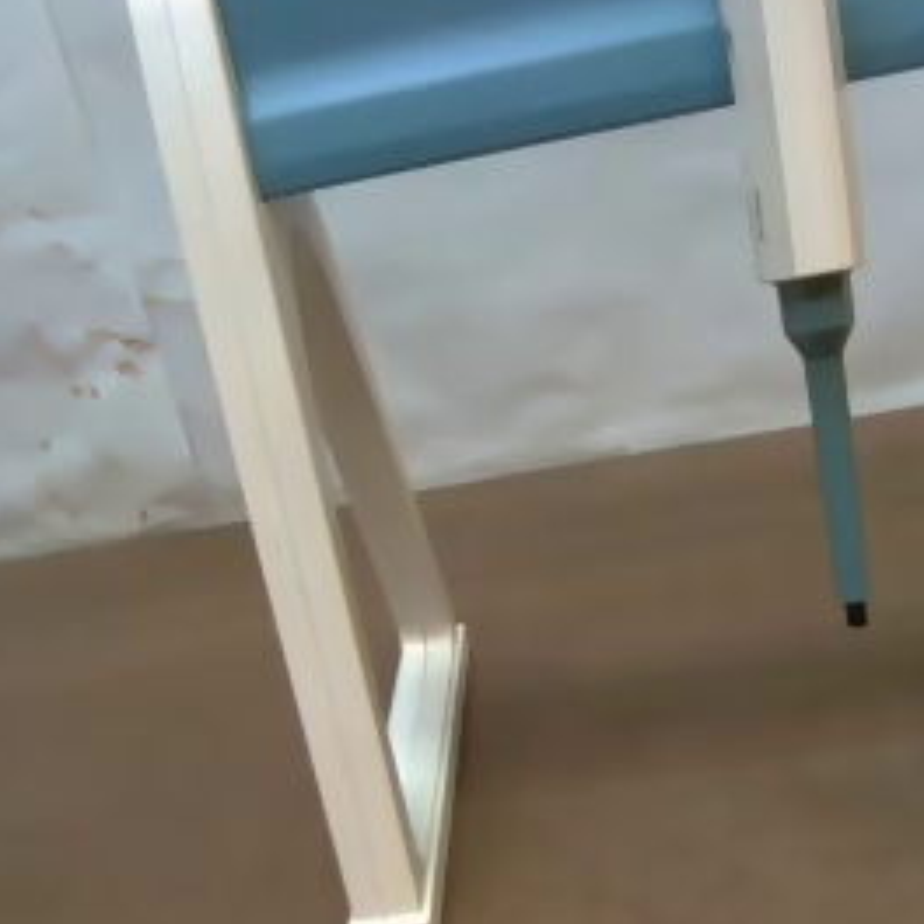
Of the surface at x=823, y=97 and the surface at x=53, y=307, the surface at x=823, y=97 is higher.
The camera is 24.8 centimeters above the work surface.
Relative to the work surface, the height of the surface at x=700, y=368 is 3.8 centimeters.
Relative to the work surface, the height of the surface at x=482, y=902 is 0.0 centimeters.
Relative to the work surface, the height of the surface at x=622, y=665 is 0.0 centimeters.
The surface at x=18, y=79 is 23.6 centimeters above the work surface.
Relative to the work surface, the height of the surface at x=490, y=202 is 13.9 centimeters.
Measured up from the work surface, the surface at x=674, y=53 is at 21.8 centimeters.
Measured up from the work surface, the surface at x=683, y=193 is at 12.5 centimeters.
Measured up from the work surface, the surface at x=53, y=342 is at 11.3 centimeters.
